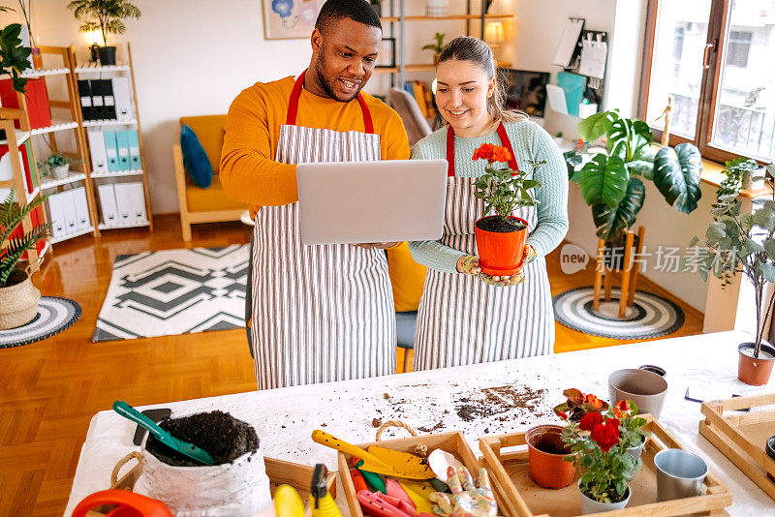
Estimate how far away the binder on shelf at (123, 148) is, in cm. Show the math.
Endpoints: (121, 130), (124, 171)
Real size ≈ 31.3 cm
Apparent size = √((124 − 121)² + (171 − 130)²) = 41 px
Focal length ≈ 730 px
Depth = focal length × real size ÷ apparent size = 730 × 31.3 ÷ 41 = 557.3 cm
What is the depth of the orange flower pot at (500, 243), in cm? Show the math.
Endpoints: (497, 215), (497, 276)
Real size ≈ 13.1 cm
Apparent size = 276 − 215 = 61 px
Depth = focal length × real size ÷ apparent size = 730 × 13.1 ÷ 61 = 156.8 cm
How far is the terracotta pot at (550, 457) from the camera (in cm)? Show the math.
Endpoints: (549, 424), (549, 489)
Real size ≈ 11.1 cm
Apparent size = 489 − 424 = 65 px
Depth = focal length × real size ÷ apparent size = 730 × 11.1 ÷ 65 = 124.7 cm
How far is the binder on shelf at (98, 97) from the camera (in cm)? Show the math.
Endpoints: (99, 79), (101, 119)
Real size ≈ 29.3 cm
Apparent size = √((101 − 99)² + (119 − 79)²) = 40 px
Depth = focal length × real size ÷ apparent size = 730 × 29.3 ÷ 40 = 534.7 cm
